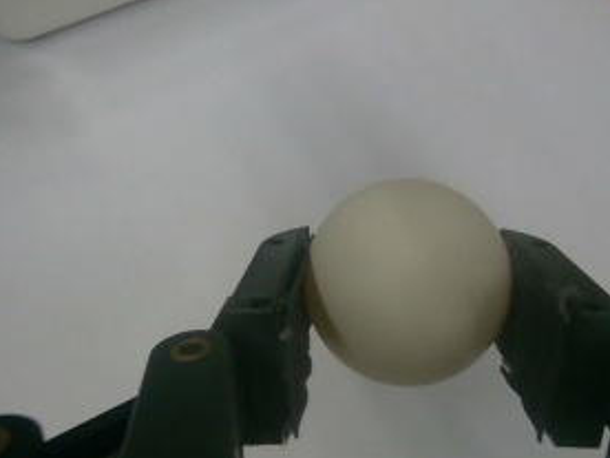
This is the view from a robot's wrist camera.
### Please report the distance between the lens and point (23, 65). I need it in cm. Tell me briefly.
From the lens, point (23, 65) is about 28.6 cm away.

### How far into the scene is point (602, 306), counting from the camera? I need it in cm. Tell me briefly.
Point (602, 306) sits 6.8 cm from the camera.

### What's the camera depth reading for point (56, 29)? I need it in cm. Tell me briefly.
The distance between the lens and point (56, 29) is 28.9 cm.

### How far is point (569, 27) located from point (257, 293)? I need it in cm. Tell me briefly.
The straight-line distance between point (569, 27) and point (257, 293) is 33.6 cm.

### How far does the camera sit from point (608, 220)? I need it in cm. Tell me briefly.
Seen from the camera, point (608, 220) lies at a depth of 27.2 cm.

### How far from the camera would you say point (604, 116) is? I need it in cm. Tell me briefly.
The distance between the lens and point (604, 116) is 29.4 cm.

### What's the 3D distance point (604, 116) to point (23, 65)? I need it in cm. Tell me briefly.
Going straight from point (604, 116) to point (23, 65) covers 35.0 cm.

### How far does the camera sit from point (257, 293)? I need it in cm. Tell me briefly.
The estimated depth of point (257, 293) from the camera is 8.1 cm.

